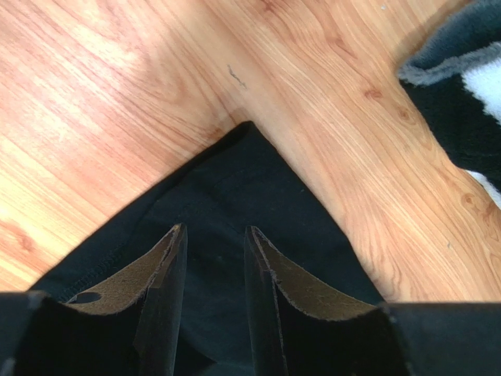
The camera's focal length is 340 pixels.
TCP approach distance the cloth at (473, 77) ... 3.9 cm
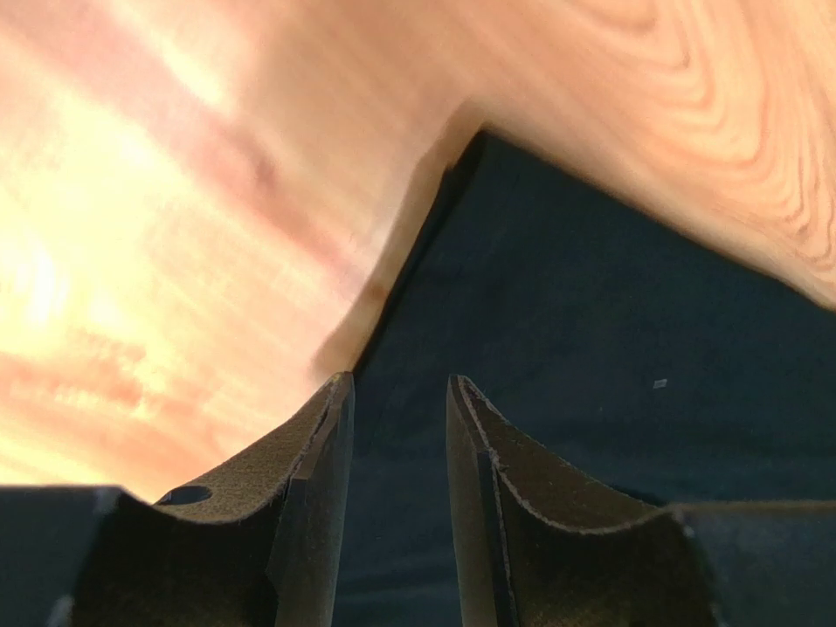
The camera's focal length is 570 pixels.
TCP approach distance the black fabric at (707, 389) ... 5.9 cm
